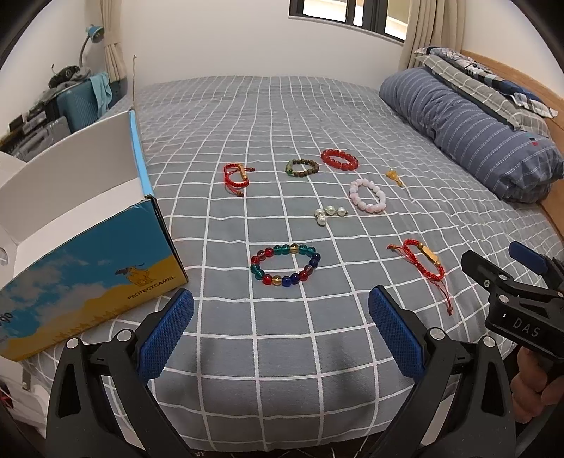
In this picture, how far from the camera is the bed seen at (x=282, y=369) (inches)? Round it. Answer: Roughly 6in from the viewpoint.
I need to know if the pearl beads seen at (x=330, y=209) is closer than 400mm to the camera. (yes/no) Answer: Yes
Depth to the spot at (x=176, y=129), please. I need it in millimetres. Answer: Approximately 510mm.
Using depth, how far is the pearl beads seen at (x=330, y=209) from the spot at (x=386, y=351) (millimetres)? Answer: Around 183mm, point to point.
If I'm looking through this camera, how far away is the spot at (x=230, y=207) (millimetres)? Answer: Somewhere near 275mm.
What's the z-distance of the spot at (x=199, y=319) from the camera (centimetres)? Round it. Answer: Roughly 17cm.
